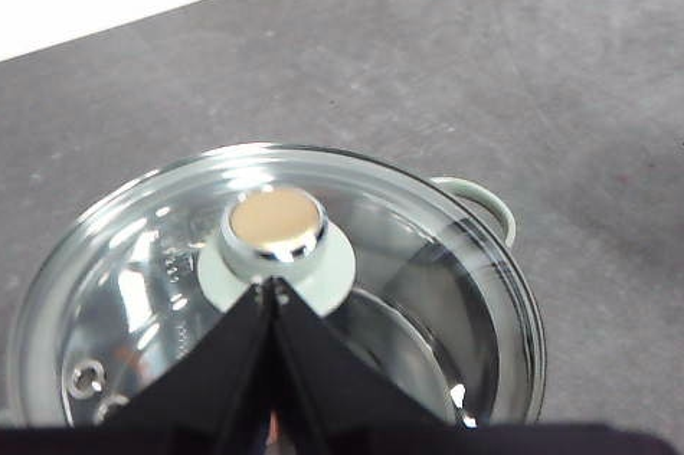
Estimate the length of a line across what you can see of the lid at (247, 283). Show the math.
Real size ≈ 23.9 cm
Edge pixels: (32, 283), (526, 285)
Size in the image = √((526 - 32)² + (285 - 283)²) = 494 px
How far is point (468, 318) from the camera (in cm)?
33.7
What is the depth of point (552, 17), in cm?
77.2
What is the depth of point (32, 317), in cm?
31.2
